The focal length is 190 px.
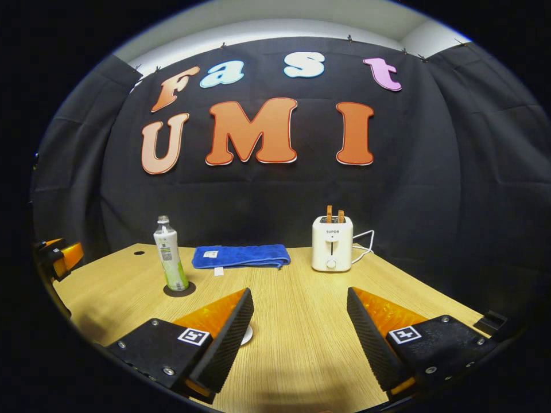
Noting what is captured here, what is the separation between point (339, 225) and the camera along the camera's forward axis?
52.8 cm

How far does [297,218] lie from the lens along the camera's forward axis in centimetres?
77.5

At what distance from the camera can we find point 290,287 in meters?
0.460

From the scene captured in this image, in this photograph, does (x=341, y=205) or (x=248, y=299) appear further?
(x=341, y=205)

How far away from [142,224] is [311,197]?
855 mm

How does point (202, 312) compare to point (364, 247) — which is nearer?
point (202, 312)

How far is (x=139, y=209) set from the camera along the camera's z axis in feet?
2.454

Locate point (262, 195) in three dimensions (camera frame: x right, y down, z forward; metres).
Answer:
(-0.057, -0.050, 0.762)

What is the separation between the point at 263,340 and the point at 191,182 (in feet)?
2.397

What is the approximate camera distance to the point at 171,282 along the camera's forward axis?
37.7cm

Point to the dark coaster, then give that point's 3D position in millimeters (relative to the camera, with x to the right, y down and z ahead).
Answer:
(181, 293), at (-255, 252, 382)

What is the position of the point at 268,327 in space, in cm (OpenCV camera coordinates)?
(-2.2, 26.2, 28.0)

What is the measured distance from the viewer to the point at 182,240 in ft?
2.555

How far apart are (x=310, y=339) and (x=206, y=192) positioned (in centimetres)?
71.4

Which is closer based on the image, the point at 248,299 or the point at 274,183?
the point at 248,299

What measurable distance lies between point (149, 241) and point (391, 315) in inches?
39.74

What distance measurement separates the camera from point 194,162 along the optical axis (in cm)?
74.3

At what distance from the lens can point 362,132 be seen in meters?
0.679
